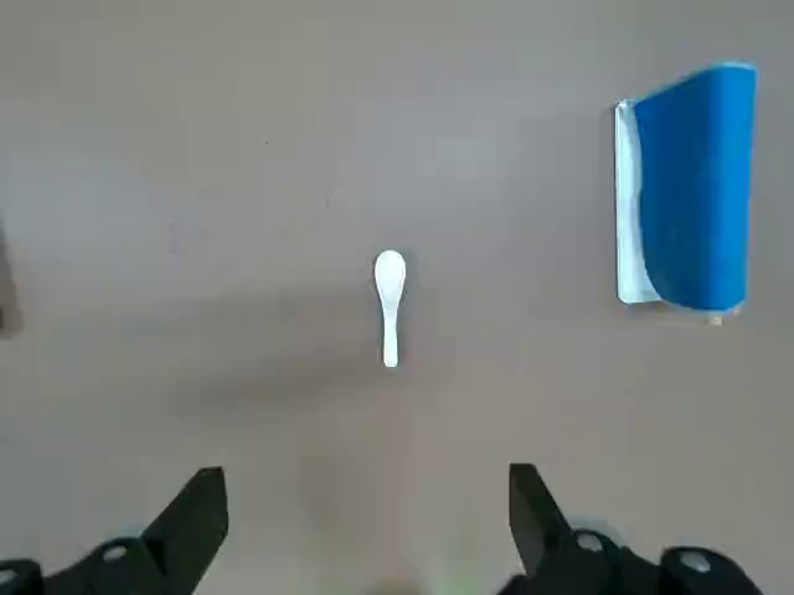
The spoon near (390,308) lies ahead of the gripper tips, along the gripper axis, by 0.428 meters.
